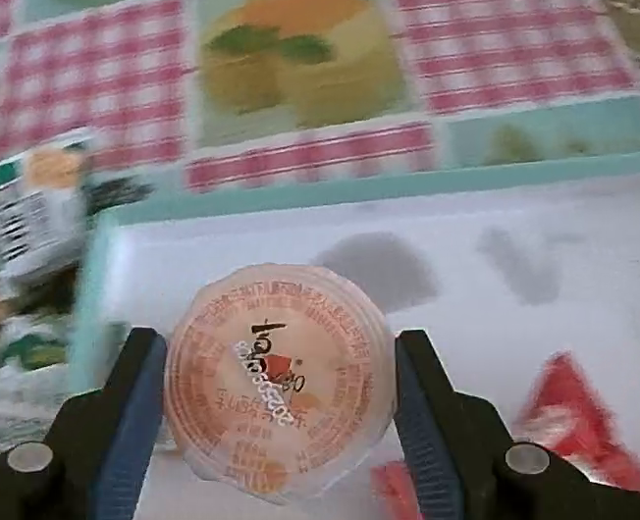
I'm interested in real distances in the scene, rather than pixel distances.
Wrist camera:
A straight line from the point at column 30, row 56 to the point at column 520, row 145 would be 0.298 m long.
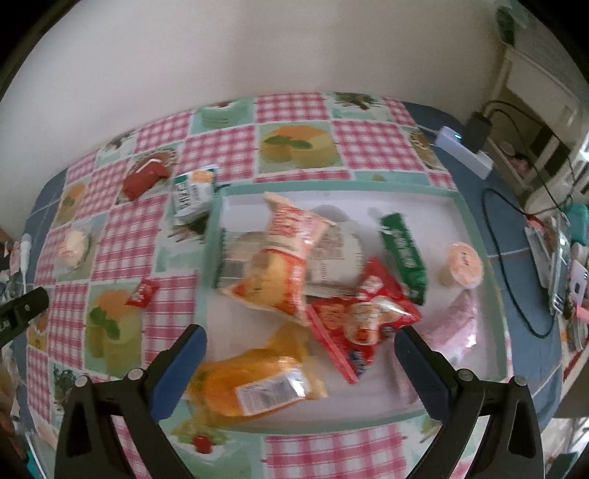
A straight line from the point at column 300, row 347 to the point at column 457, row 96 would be 0.641 m long.
